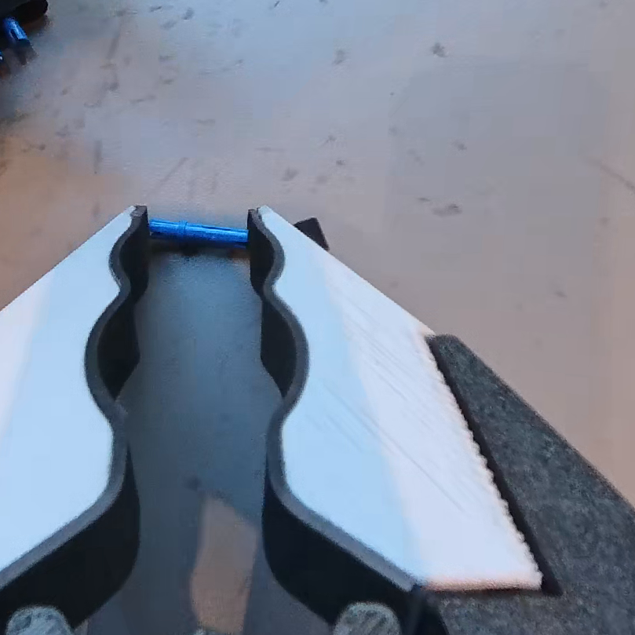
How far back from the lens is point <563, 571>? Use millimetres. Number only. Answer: 72
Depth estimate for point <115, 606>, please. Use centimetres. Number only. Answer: 13.6
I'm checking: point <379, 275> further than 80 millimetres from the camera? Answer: yes
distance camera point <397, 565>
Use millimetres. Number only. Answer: 69
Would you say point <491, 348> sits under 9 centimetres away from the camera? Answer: no
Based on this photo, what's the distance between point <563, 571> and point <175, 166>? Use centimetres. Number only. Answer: 12.1
